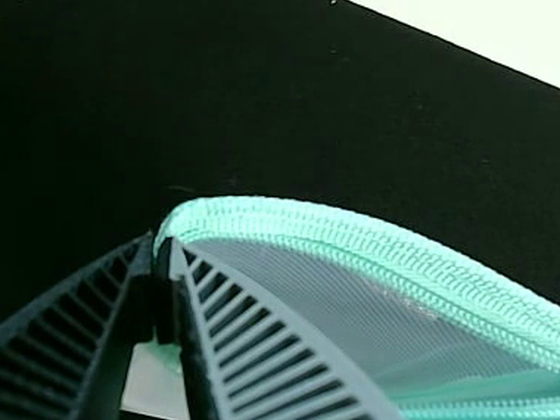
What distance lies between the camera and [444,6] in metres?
0.27

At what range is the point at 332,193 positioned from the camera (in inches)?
9.47

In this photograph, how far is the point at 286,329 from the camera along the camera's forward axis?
107 millimetres

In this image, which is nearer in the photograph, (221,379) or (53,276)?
(221,379)

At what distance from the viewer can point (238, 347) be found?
103 millimetres

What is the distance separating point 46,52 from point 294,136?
3.65 inches

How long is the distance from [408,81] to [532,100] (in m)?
0.05

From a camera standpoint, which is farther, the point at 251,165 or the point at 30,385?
the point at 251,165

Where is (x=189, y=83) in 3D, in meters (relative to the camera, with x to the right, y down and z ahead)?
(-0.033, -0.046, 0.237)

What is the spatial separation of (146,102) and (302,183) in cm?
6.3

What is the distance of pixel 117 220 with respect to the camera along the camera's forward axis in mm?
222

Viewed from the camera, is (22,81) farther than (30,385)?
Yes

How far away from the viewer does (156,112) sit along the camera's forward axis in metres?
0.23

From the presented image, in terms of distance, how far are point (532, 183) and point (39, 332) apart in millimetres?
206

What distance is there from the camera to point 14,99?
21.8 cm

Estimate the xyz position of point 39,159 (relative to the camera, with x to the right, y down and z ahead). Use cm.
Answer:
(-8.1, -1.7, 21.9)

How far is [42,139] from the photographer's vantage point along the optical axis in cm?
21.9
